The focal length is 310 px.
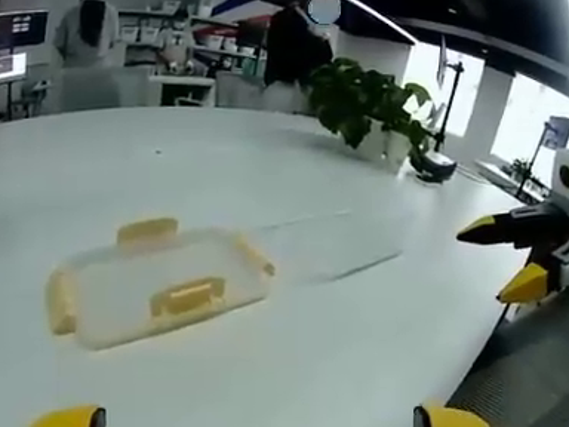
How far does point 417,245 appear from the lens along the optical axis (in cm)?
45.3

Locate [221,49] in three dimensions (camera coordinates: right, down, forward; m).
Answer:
(-1.000, -2.750, 4.638)

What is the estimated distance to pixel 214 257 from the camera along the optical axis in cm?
30.8

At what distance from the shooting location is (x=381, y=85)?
82.5 centimetres

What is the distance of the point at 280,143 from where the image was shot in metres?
0.849

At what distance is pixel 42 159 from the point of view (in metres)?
0.474

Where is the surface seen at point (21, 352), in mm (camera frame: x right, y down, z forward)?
(-191, 90, 150)

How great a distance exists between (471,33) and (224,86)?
455.1 cm

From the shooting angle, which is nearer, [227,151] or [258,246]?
[258,246]

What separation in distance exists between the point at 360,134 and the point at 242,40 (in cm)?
410.1

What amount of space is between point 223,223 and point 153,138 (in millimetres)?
418

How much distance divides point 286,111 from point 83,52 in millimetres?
1835

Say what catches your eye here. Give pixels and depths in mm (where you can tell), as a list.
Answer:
- potted plant [372,104]: 820 mm
- white table [252,423]: 160 mm
- container [160,286]

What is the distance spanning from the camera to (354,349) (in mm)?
236

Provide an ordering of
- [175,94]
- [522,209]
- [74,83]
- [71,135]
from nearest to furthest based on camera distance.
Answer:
[522,209] → [71,135] → [74,83] → [175,94]

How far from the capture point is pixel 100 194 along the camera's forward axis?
1.250 feet

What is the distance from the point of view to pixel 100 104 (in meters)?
1.379

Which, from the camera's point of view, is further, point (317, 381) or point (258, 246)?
point (258, 246)
